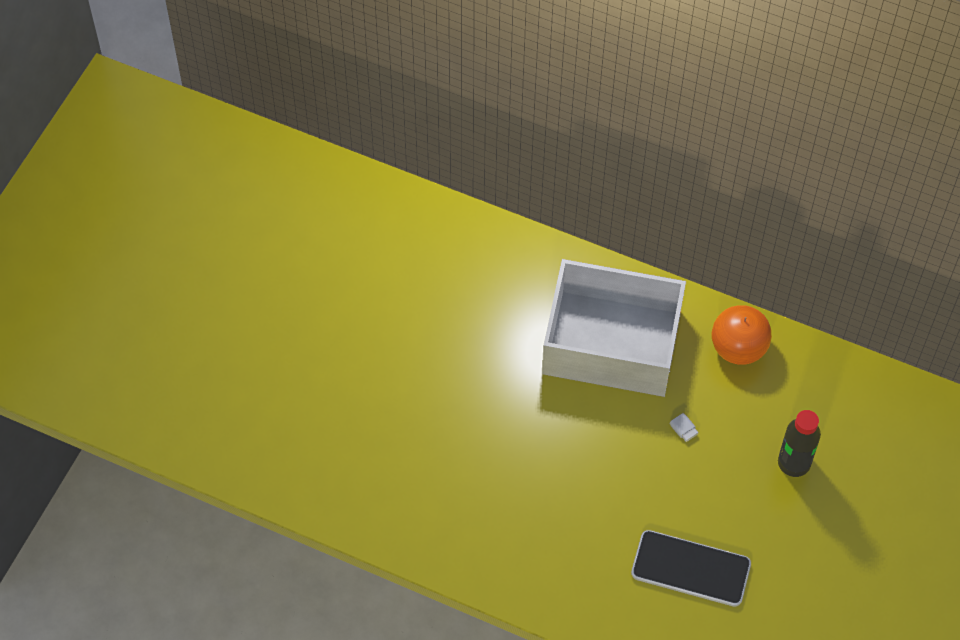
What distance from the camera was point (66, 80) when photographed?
3.159m

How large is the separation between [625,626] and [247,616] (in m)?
1.058

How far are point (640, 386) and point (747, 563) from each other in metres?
0.294

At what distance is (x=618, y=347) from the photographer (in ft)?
9.739

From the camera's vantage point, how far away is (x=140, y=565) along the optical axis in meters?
3.679

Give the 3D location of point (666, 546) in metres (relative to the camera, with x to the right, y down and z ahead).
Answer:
(0.249, 0.303, 2.812)

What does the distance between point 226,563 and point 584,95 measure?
43.45 inches

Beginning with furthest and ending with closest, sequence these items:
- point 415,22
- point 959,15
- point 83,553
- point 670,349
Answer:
point 83,553 > point 415,22 > point 670,349 > point 959,15

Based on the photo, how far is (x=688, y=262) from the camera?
3.418 meters

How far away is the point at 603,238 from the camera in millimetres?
3469

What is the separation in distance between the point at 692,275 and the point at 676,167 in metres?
0.288

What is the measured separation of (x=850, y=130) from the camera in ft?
9.687

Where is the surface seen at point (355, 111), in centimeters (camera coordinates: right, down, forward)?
(-20.6, -34.5, 347.5)

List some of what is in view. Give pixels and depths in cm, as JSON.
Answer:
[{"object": "plug", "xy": [684, 427], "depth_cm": 289.7}, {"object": "bottle", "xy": [799, 444], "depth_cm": 279.4}]

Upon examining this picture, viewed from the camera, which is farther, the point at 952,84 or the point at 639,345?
the point at 639,345

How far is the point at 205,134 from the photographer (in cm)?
314.9

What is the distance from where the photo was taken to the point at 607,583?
9.167 feet
